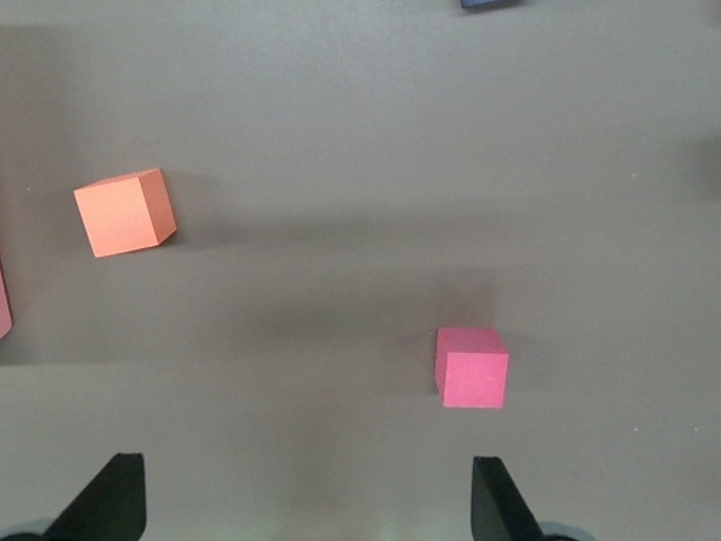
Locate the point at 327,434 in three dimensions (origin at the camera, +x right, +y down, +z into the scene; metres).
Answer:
(-0.037, 0.183, 0.626)

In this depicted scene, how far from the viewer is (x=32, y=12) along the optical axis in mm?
483

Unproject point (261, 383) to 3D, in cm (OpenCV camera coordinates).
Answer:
(-10.8, 12.3, 60.3)

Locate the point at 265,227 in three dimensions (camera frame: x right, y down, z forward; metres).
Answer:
(-0.094, -0.043, 0.550)

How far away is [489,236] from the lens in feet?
1.836

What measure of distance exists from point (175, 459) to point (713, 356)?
1.988ft

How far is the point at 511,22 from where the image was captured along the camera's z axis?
49.7cm

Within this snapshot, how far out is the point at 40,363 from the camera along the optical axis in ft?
1.937

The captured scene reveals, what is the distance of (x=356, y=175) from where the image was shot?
537mm

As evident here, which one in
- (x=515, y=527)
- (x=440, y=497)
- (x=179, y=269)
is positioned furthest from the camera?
(x=440, y=497)

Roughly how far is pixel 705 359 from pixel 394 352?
0.338 m

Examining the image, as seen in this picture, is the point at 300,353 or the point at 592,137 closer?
the point at 592,137

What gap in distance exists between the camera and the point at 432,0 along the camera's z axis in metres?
0.490

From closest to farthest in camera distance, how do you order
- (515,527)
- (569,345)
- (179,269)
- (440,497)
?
(515,527) → (179,269) → (569,345) → (440,497)

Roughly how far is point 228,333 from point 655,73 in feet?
1.597

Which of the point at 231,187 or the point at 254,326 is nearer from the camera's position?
the point at 231,187

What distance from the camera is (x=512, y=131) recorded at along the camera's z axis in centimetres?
52.8

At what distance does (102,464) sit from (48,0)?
48.8 centimetres

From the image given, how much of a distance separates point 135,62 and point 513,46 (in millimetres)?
347

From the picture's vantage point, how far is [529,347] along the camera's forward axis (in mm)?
599

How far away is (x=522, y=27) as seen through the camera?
49.9cm

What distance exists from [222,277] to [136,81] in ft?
0.669

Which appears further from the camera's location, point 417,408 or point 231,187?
point 417,408
